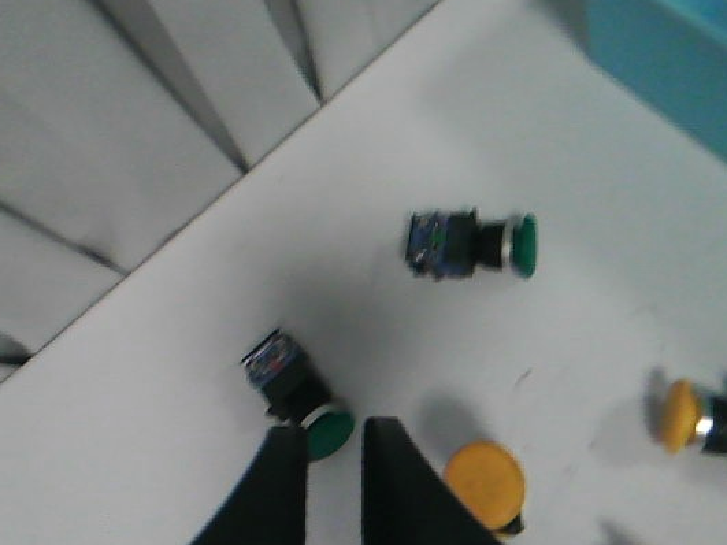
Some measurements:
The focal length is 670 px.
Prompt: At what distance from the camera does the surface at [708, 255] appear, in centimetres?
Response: 40.8 cm

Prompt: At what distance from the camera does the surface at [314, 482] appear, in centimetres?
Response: 42.3 cm

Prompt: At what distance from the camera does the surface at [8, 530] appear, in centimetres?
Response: 46.7 cm

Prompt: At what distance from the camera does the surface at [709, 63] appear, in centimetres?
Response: 36.0 cm

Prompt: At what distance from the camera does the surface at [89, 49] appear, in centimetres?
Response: 33.1 cm

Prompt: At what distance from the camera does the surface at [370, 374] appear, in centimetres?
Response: 43.7 cm

